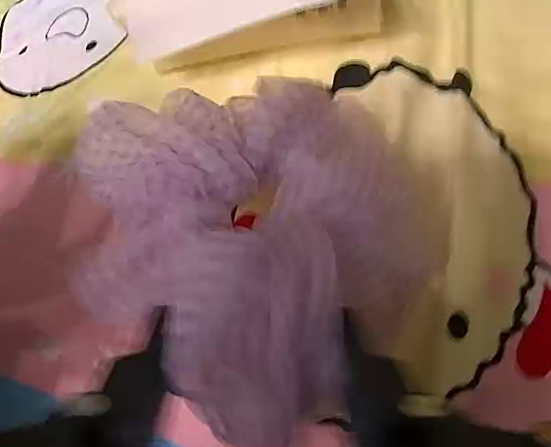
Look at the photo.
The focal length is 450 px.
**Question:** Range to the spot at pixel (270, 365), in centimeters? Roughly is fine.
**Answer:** roughly 11 cm

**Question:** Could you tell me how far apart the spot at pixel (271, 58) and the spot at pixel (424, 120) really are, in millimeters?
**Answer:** roughly 79 mm

